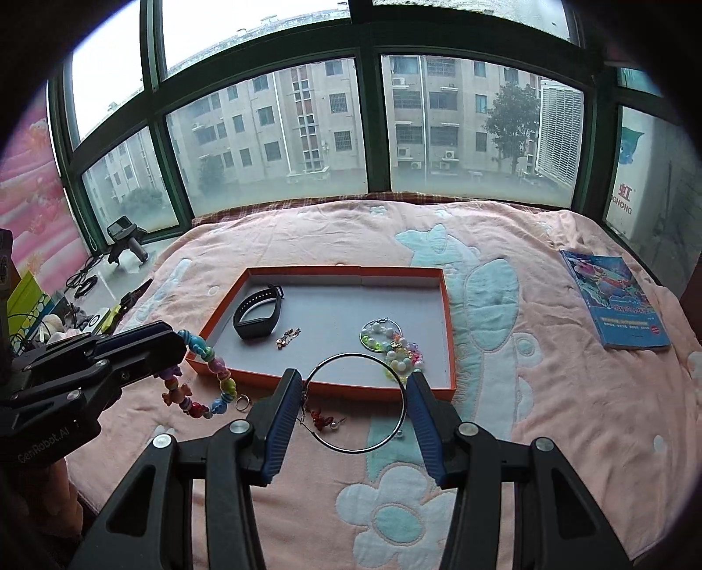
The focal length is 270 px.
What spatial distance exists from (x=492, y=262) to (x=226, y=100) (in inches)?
28.67

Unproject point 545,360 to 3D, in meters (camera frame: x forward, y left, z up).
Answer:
(0.249, -0.224, -0.066)

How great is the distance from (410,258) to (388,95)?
401mm

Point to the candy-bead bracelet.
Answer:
(206, 373)

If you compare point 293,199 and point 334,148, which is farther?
point 293,199

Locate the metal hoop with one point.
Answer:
[356, 402]

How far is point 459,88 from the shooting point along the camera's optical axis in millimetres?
437

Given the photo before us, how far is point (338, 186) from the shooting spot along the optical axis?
65.2cm

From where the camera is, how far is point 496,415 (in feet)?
0.712

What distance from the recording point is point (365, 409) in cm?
24.4

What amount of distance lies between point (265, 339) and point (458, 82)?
0.662m

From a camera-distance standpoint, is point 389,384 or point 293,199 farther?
point 293,199

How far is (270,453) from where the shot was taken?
0.072 metres

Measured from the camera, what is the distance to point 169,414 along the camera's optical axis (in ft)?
0.806

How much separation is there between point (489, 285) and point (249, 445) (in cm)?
37.9

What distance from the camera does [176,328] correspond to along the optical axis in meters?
0.362

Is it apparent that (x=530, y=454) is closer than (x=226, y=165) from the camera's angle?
Yes

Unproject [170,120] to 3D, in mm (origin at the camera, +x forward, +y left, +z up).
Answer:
(510, 527, 531)

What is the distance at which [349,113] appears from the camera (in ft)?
1.709
